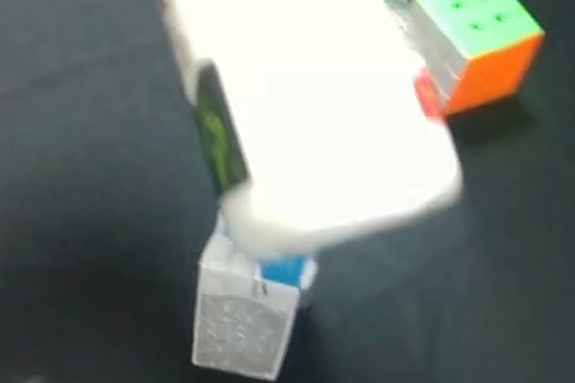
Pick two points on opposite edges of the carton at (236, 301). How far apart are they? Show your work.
Real size ≈ 4.2 cm
Opposite edges: (198, 286), (293, 324)
Apparent size = √((293 - 198)² + (324 - 286)²) = 102 px
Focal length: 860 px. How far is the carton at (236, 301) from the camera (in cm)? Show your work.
Distance = focal length × real size / apparent size = 860 × 4.2 / 102 = 35.4 cm
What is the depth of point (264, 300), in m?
0.34
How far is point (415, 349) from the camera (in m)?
0.43
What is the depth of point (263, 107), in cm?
17.8
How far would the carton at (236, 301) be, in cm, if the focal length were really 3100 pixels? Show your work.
Distance = focal length × real size / apparent size = 3100 × 4.2 / 102 = 127.6 cm
